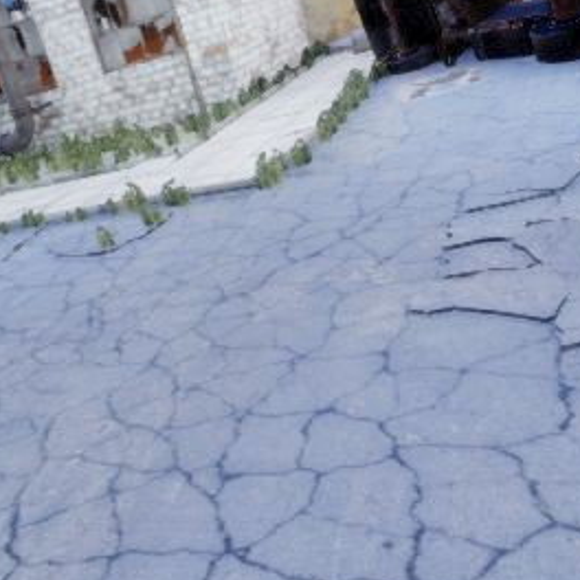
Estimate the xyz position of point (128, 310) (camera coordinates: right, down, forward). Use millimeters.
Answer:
(-1738, 212, 7279)

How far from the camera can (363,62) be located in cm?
1967

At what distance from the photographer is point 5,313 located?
8203 mm

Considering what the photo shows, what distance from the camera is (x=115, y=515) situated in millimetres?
4281

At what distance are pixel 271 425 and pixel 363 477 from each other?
0.87 m

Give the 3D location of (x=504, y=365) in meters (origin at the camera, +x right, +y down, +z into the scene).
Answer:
(1.34, 0.48, 4.82)

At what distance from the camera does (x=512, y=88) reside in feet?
39.1

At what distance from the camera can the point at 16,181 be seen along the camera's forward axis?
56.3ft

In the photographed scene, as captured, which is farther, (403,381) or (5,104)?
(5,104)

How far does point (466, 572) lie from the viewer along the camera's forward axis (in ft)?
11.2

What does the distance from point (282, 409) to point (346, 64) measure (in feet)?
56.0

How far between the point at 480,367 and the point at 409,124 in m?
7.48

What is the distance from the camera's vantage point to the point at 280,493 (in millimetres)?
4149

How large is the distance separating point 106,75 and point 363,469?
17.5 meters

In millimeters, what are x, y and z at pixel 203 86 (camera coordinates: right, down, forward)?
(-2408, -5483, 18495)

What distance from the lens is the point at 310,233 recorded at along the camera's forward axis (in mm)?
8036

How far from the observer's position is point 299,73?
21.1 meters

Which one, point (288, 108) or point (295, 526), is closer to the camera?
point (295, 526)

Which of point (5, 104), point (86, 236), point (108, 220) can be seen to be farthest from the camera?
point (5, 104)

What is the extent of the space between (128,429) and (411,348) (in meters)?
2.15

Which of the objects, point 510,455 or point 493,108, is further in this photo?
point 493,108

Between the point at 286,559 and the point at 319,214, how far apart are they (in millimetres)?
5434

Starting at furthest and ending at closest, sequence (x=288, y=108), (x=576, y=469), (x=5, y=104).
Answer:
(x=5, y=104)
(x=288, y=108)
(x=576, y=469)
